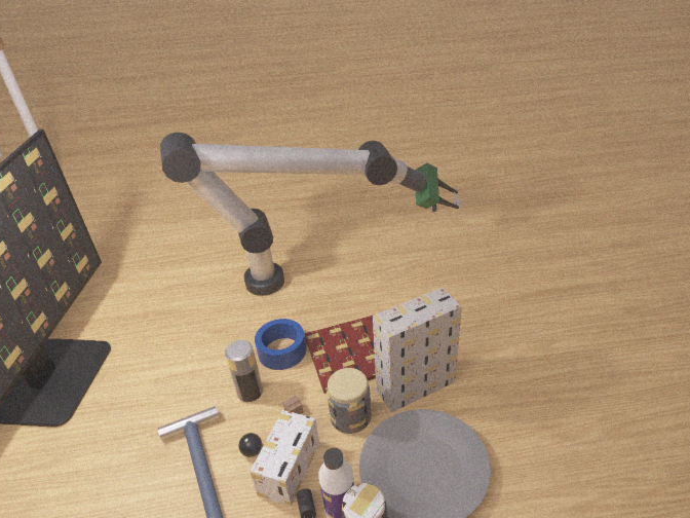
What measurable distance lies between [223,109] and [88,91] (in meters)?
0.625

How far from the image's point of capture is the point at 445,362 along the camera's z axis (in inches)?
44.06

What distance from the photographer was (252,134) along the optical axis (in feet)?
6.833

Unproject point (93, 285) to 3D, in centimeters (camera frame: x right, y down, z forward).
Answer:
(-62.6, 6.6, 149.8)

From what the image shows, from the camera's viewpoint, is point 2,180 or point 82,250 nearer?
point 2,180

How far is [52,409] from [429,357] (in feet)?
2.476

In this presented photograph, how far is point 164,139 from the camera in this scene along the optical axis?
1196 mm

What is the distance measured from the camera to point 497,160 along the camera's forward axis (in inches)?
72.55

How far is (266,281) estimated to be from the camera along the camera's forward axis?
1.411m

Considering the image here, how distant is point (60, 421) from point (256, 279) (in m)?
0.499

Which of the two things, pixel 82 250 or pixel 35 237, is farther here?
pixel 82 250

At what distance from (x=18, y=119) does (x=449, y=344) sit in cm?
197.9

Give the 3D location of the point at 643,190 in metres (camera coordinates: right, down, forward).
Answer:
(0.885, -0.202, 1.662)

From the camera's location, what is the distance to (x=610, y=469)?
1004 mm

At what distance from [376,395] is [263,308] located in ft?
1.218

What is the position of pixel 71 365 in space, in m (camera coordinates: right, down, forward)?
(-0.582, 0.227, 1.282)

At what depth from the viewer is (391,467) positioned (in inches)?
40.96

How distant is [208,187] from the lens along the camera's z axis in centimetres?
122.4

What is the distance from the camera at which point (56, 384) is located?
1.243 metres

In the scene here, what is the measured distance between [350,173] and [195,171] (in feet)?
1.078

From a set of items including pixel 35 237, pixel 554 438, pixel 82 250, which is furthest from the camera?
pixel 82 250

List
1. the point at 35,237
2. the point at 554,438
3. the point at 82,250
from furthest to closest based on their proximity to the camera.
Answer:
1. the point at 82,250
2. the point at 35,237
3. the point at 554,438
